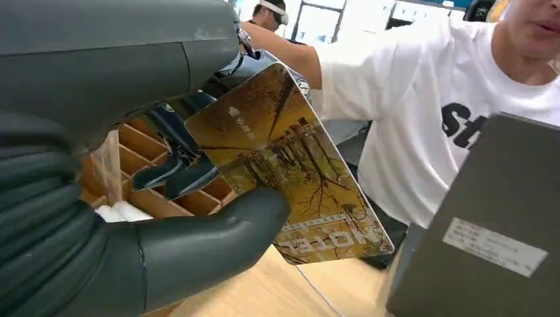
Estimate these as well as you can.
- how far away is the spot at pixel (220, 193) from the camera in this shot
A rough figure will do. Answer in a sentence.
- The camera's distance to the spot at pixel (220, 193) comes out to 29 cm.
